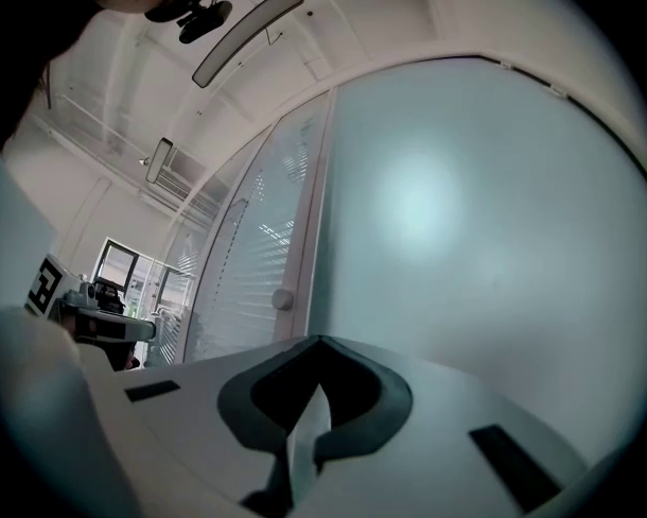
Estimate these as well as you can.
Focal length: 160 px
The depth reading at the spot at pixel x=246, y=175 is 624 mm.
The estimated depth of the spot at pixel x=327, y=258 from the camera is 271 mm.
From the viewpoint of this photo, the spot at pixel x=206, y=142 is 2172 mm away.
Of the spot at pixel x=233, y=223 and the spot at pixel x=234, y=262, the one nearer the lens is the spot at pixel x=234, y=262.
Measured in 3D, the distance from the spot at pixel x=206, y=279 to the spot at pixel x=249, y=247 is 218 mm.
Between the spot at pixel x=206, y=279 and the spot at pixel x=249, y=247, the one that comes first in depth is the spot at pixel x=249, y=247.
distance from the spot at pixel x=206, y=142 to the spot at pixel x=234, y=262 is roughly 3410 mm
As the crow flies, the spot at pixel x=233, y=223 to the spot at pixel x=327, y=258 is 381 mm.
